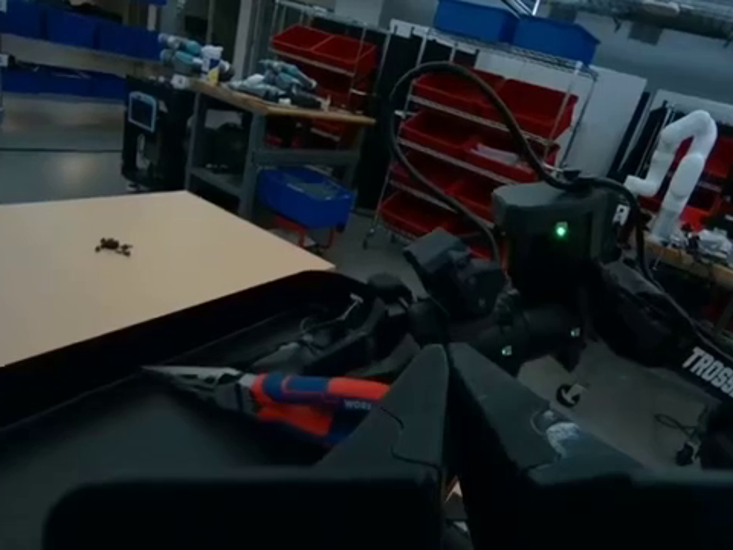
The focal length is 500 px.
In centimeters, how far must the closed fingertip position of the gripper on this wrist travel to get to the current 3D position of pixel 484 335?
23.9

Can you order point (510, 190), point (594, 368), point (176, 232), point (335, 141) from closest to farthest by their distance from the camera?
point (510, 190)
point (176, 232)
point (594, 368)
point (335, 141)

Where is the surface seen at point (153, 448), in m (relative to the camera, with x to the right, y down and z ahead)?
(-0.127, 0.104, 0.302)

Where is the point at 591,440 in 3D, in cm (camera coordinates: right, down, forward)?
(2.9, 2.1, 6.2)

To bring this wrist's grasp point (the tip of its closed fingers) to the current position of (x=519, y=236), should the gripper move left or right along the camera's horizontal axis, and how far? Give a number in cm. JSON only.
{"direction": "right", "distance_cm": 8.7}

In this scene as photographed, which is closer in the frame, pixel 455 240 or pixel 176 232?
pixel 455 240

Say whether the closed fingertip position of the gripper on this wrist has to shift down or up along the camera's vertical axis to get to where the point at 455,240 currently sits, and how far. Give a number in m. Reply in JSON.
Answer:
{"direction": "up", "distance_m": 0.043}

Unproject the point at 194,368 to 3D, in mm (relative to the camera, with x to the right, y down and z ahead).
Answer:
(-123, 68, 362)

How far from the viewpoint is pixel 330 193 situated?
137.86 inches

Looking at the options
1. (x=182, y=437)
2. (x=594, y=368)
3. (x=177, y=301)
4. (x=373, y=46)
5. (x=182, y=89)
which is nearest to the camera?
(x=182, y=437)

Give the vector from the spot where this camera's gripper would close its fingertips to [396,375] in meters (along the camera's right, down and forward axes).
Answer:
(0.003, 0.046, 0.216)

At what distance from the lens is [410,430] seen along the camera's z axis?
0.216 feet

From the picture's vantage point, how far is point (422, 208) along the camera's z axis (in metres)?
3.89

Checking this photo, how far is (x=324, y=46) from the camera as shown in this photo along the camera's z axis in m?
5.09

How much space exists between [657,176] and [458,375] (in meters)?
2.60

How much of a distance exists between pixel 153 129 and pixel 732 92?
4.76m

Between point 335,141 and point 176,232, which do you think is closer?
point 176,232

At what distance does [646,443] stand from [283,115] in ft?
9.84

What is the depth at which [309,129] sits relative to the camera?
392.7 centimetres

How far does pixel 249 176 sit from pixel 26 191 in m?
1.37

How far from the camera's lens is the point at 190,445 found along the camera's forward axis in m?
0.31

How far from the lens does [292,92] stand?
3.74m

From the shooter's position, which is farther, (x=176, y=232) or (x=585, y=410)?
(x=585, y=410)

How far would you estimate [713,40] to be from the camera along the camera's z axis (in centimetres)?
413.9

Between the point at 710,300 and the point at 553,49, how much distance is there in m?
1.87

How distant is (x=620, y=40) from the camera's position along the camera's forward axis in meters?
4.45

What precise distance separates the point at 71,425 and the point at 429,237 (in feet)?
0.83
